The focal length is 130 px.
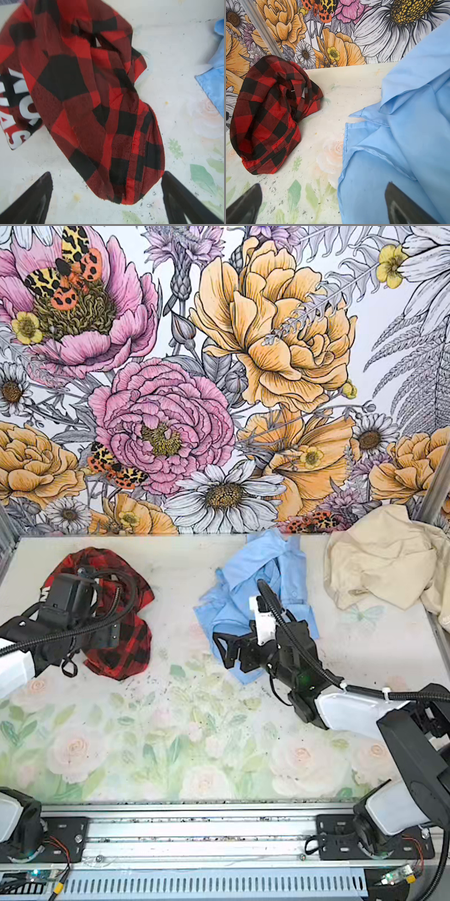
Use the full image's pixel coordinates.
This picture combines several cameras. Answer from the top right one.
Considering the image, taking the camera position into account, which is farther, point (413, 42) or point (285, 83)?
point (413, 42)

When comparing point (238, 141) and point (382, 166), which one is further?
point (238, 141)

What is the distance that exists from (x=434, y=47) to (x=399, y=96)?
0.074 m

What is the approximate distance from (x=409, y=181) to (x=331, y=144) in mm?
155

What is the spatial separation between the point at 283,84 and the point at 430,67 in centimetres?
33.8

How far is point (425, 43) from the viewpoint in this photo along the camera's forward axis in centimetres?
20.7

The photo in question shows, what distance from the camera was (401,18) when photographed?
37.5 centimetres

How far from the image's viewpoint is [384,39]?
1.400 feet

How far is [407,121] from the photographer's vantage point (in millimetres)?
198

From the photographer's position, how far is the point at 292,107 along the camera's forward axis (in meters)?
0.362

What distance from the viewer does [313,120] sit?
0.365 m

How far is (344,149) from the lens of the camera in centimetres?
26.7

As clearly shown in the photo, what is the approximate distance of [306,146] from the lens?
12.20 inches

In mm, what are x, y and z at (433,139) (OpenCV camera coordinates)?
(113, 32, 164)

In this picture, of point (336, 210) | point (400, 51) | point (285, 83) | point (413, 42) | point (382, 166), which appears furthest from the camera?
point (400, 51)

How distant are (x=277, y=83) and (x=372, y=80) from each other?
0.287 metres

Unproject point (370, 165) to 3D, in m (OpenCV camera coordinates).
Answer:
(0.056, 0.091, 0.231)
